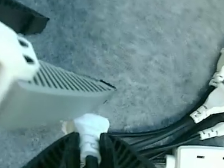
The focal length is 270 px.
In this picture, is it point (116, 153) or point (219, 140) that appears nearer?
point (116, 153)

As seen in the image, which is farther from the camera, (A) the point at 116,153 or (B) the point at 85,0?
(B) the point at 85,0

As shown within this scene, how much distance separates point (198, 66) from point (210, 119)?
0.049 metres

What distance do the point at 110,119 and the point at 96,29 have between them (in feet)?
0.269

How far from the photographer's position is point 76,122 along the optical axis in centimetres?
14.4

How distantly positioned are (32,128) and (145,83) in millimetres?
106

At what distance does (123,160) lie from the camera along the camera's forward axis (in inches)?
4.31

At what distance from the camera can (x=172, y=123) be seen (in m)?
0.240

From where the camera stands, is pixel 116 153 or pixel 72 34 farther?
pixel 72 34

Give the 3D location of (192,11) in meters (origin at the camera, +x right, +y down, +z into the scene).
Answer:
(0.077, -0.069, 0.258)

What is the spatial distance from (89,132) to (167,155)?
11.0 cm

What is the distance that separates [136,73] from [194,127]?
2.80 inches

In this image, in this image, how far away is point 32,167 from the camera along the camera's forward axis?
0.101 meters

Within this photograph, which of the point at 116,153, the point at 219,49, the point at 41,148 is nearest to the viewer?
the point at 116,153

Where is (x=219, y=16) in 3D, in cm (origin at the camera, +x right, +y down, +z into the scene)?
(10.4, -6.5, 26.0)

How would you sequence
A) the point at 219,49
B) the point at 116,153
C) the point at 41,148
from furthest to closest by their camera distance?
the point at 219,49 > the point at 41,148 > the point at 116,153

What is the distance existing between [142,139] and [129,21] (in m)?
0.108

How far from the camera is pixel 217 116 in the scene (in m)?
0.238

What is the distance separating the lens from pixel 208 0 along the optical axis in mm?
262

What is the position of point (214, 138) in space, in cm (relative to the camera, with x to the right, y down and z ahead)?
(9.3, 5.0, 24.3)

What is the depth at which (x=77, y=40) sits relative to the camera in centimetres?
24.0

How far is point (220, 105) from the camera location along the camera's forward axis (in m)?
0.226

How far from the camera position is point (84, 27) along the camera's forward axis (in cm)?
24.3
